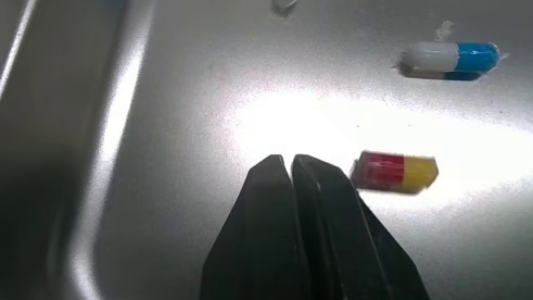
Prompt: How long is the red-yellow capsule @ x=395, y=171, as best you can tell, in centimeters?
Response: 2.0 cm

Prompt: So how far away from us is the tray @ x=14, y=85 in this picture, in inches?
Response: 3.6 in

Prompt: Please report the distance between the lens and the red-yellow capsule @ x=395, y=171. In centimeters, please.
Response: 10.3 cm

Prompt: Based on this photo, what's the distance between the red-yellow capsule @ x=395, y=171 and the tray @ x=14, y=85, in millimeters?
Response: 88 mm

